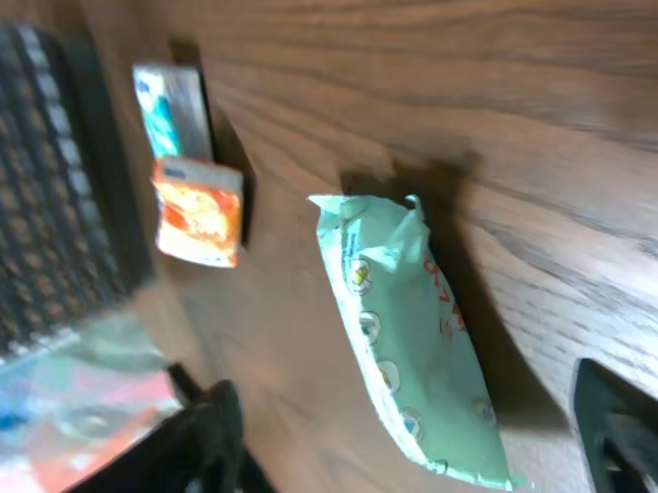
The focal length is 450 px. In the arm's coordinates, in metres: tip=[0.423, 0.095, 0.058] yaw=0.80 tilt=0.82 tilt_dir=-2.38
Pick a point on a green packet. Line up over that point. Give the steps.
Green packet: pixel (394, 296)
Where the gripper would land: (560, 295)
Gap right in the picture ≈ -0.043 m
Gap up in the picture ≈ -0.007 m
Picture right, in the arm's axes = (cos(yaw), sin(yaw)) = (cos(0.80), sin(0.80)) = (0.697, 0.717)
Picture up, in the arm's axes = (-sin(yaw), cos(yaw)) = (-0.717, 0.697)
Move = gap right × picture right + gap up × picture up = -0.043 × (0.697, 0.717) + (-0.007) × (-0.717, 0.697) = (-0.025, -0.036) m
Goal = tip + move = (0.423, 0.095) + (-0.025, -0.036) = (0.398, 0.059) m
Distance to move = √((-0.025)² + (-0.036)²) = 0.044 m
Lined up before the move (within 0.02 m)? 0.044 ≥ 0.02, so no
